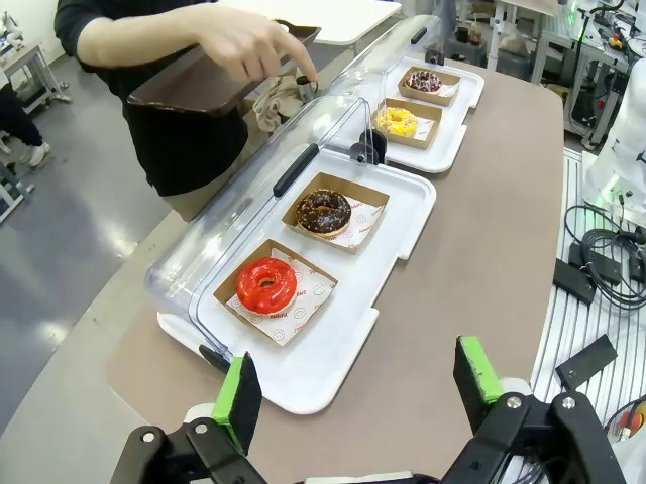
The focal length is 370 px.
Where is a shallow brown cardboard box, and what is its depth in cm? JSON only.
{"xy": [373, 197], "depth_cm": 63.9}
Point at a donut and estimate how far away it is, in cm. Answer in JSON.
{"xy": [267, 281], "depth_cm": 55.9}
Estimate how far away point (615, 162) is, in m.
0.708
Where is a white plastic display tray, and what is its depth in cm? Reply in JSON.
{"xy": [301, 373], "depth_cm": 47.8}
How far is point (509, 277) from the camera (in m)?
0.541
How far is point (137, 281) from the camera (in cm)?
163.5
